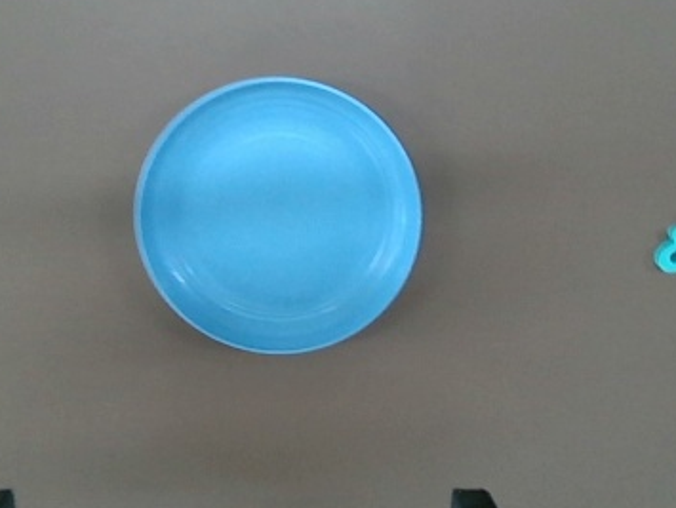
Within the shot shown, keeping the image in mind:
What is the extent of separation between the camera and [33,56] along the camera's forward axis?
484mm

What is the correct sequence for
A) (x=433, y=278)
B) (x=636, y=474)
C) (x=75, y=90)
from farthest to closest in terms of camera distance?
(x=636, y=474) → (x=433, y=278) → (x=75, y=90)

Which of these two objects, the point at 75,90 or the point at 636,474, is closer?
the point at 75,90

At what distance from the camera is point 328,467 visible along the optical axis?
1.933 feet

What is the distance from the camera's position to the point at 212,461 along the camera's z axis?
0.581 meters

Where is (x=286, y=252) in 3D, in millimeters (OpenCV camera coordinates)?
(-38, -2, 529)

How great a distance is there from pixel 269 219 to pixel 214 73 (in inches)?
4.28

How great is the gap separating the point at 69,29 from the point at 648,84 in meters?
0.400

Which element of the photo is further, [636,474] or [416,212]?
[636,474]

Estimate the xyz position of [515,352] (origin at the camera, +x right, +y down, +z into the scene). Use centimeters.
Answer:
(13.3, 7.5, 57.3)

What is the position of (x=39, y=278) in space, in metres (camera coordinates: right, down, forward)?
(-0.220, 0.018, 0.529)

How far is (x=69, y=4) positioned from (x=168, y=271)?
0.193 meters

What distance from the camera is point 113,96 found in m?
0.496

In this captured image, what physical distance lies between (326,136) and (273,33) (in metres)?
0.078

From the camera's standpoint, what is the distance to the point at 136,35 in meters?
0.486

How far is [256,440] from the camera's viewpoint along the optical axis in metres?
0.578

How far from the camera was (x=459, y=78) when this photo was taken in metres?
0.512

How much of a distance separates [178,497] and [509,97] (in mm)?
397

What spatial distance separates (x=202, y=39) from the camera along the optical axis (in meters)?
0.490

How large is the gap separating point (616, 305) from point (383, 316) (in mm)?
174

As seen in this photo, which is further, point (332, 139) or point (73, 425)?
point (73, 425)

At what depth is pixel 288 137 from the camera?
1.661ft

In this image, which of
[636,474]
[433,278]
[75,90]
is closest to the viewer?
[75,90]
